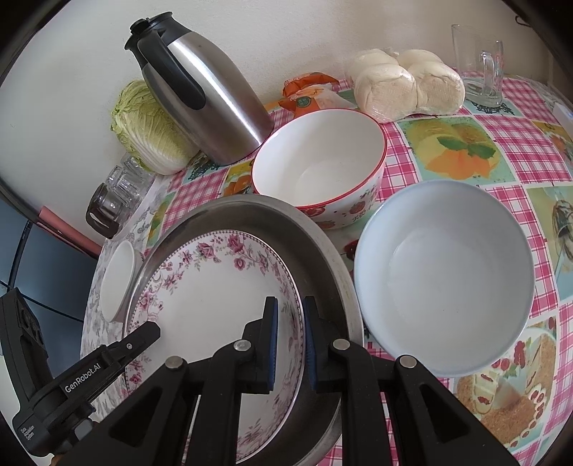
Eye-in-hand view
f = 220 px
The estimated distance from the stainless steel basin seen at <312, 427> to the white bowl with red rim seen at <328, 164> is 223 mm.
